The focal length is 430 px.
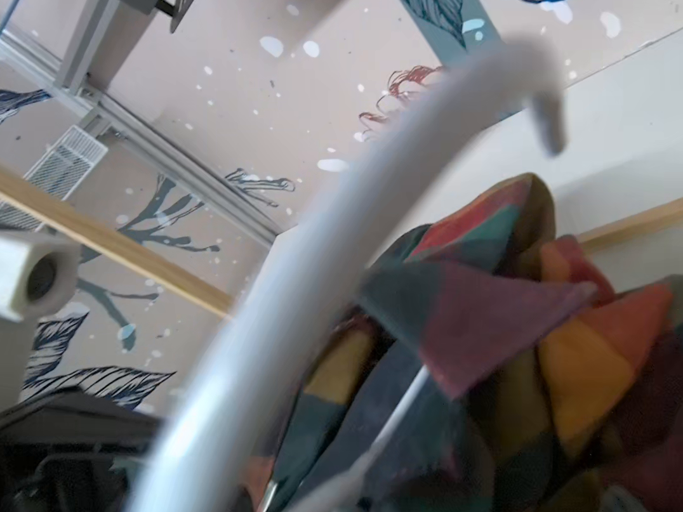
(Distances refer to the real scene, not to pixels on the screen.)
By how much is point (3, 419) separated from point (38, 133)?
2.383ft

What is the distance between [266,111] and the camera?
749 mm

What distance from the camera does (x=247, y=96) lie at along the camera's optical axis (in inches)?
29.12

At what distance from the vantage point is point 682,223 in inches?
10.72

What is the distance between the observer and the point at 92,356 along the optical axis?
0.777 meters

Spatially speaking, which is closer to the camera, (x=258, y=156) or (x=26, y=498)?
(x=26, y=498)

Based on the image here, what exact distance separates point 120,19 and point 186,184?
0.293 m

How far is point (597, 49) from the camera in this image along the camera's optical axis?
1.498 feet

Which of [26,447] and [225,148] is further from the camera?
[225,148]

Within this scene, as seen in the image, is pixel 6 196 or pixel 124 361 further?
pixel 124 361

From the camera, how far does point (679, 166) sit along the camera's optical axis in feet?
0.981

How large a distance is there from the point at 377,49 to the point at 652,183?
0.400m

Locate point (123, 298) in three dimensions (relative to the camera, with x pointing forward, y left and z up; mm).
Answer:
(819, 363, -69)

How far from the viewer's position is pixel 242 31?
65.1 centimetres

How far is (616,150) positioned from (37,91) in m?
0.876

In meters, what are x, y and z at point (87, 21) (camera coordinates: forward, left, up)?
(0.663, 0.336, 0.297)

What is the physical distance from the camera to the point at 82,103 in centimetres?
82.2
